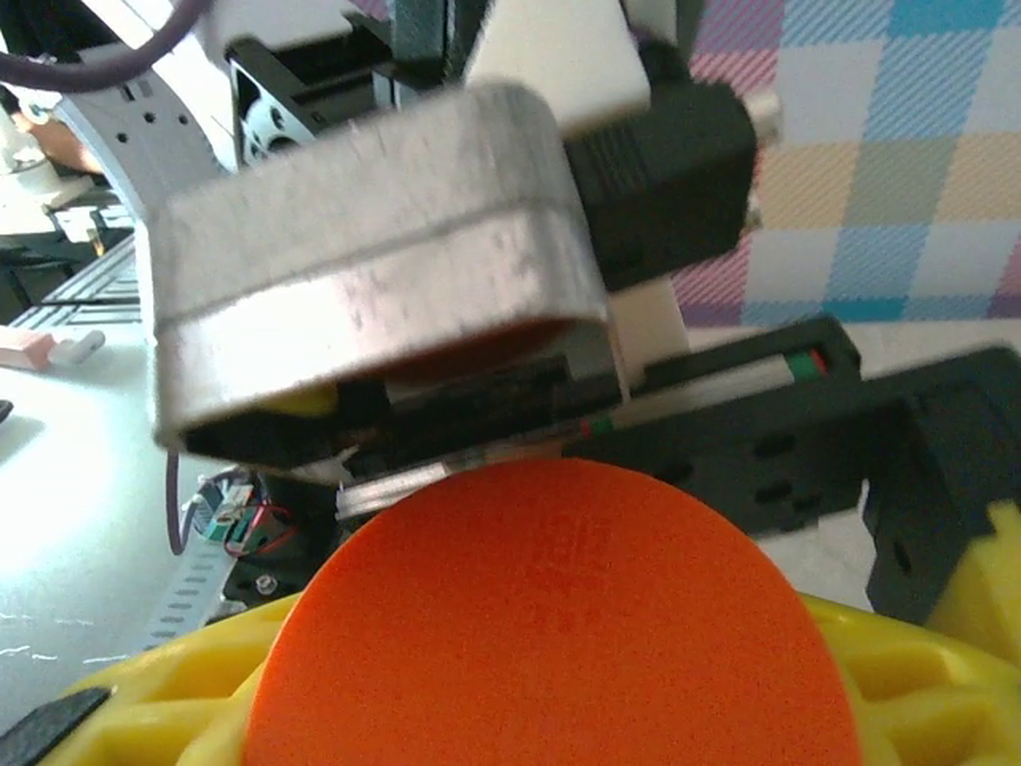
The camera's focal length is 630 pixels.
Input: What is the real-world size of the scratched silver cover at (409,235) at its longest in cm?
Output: 3.7 cm
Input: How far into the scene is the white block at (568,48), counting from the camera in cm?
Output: 6.1 cm
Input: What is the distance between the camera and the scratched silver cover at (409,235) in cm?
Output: 4.9 cm
